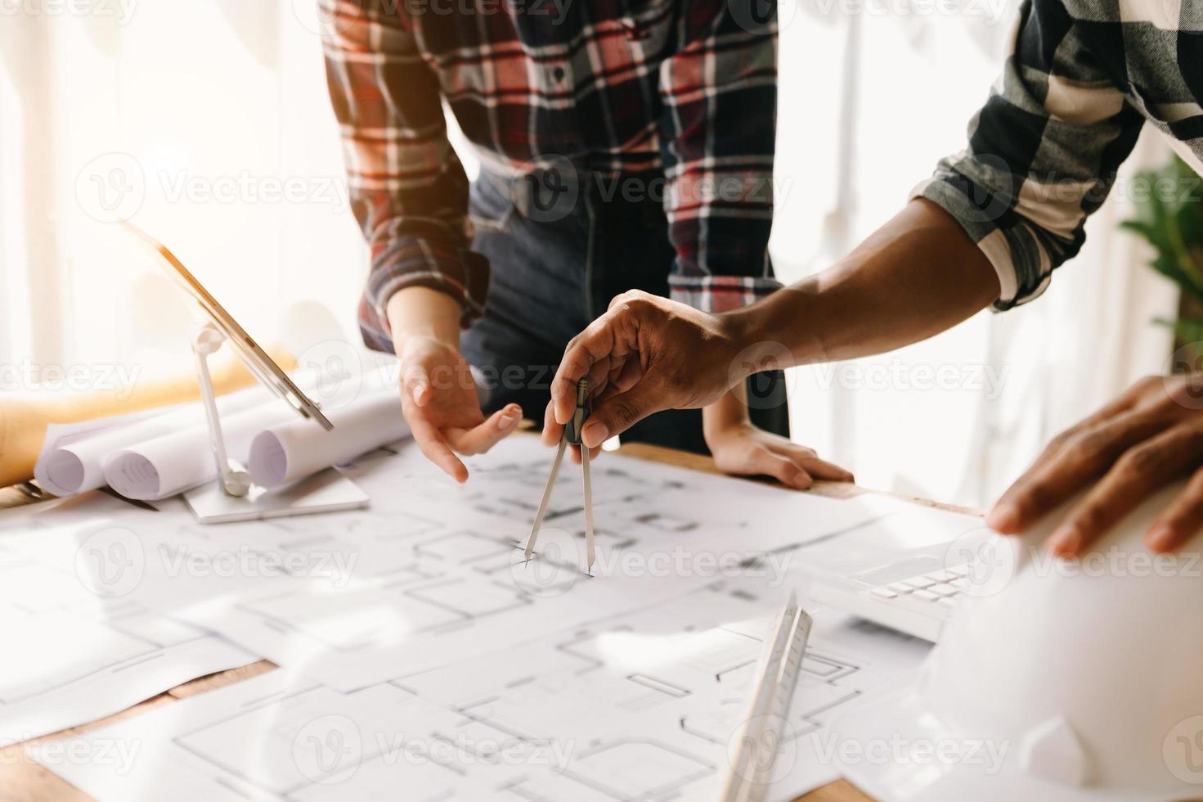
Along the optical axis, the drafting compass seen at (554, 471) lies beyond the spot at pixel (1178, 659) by 0.21 m.
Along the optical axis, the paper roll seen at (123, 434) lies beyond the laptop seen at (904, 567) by 0.23 m.
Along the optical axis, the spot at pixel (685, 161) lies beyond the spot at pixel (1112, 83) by 0.29 m.
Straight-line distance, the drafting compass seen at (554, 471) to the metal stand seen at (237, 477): 0.36 m.
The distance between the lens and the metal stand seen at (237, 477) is 1.36 m.
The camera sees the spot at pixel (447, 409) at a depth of 1.45 m.
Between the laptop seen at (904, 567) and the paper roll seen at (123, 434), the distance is 0.69 m.
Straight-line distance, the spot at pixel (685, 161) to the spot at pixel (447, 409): 0.35 m.
